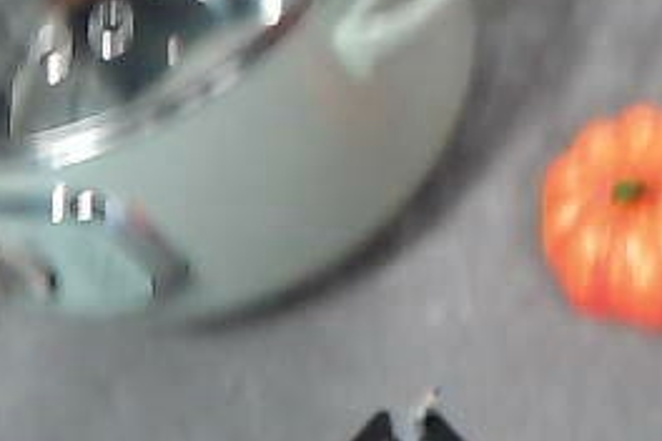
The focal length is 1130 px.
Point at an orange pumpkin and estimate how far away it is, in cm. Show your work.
Pixel: (655, 226)
Edges: (655, 106), (655, 329)
Size in the image = 329 - 106 = 223 px
True size ≈ 8.1 cm
Distance = focal length × true size / size in the image = 1130 × 8.1 / 223 = 41.0 cm
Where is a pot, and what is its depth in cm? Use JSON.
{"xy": [149, 31], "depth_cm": 54.3}
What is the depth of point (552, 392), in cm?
41.9
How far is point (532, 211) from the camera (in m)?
0.465
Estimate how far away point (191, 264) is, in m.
0.419
